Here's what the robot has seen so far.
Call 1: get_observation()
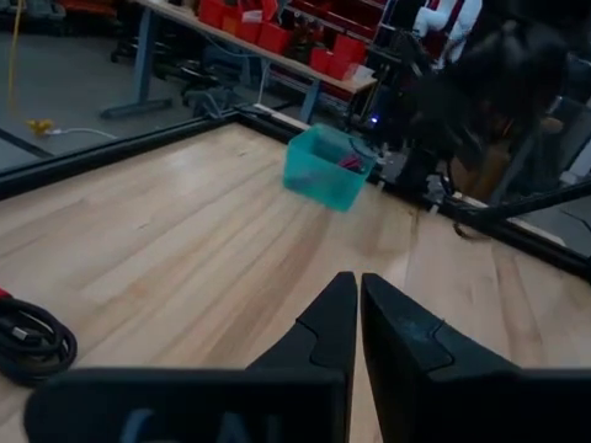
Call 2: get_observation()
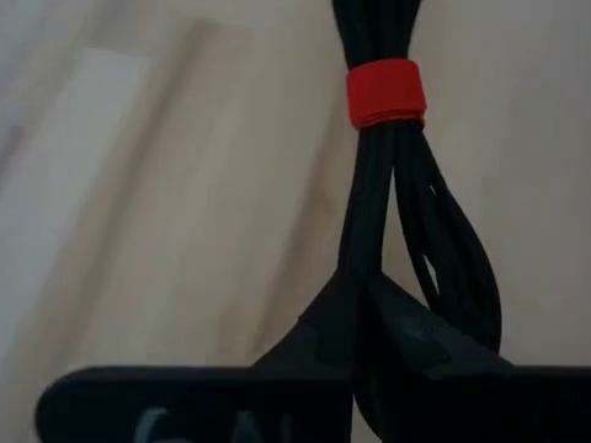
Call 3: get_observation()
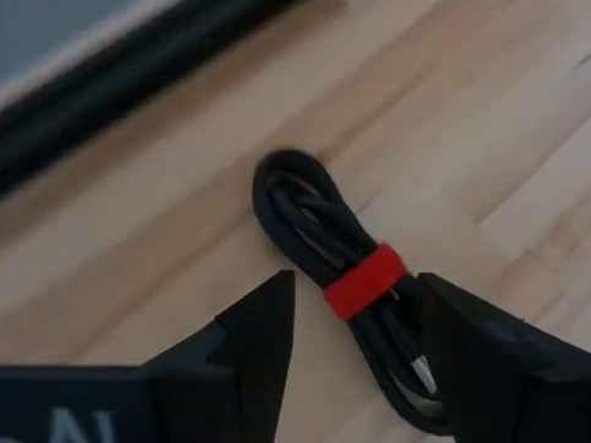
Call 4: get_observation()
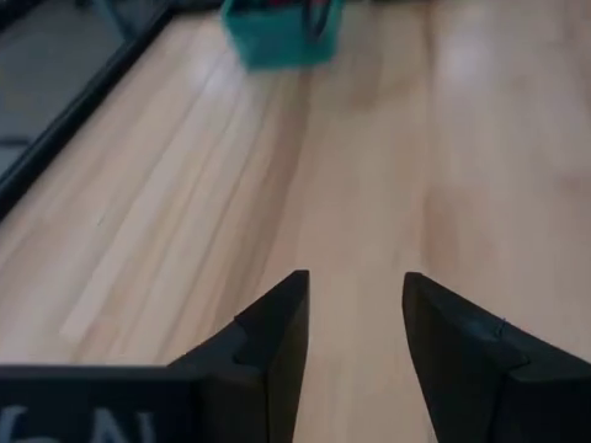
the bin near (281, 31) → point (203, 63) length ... 13 cm
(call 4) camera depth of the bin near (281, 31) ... 44 cm
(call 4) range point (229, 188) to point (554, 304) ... 26 cm
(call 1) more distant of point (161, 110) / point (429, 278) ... Point (161, 110)
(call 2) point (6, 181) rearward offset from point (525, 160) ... 4 cm
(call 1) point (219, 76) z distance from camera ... 348 cm
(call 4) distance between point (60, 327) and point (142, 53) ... 43 cm
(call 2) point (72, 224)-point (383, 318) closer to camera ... Point (383, 318)
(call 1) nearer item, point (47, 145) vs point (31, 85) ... Point (47, 145)
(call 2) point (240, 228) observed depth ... 16 cm
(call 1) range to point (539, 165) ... 223 cm
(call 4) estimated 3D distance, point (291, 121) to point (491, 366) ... 36 cm
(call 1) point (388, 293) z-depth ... 9 cm
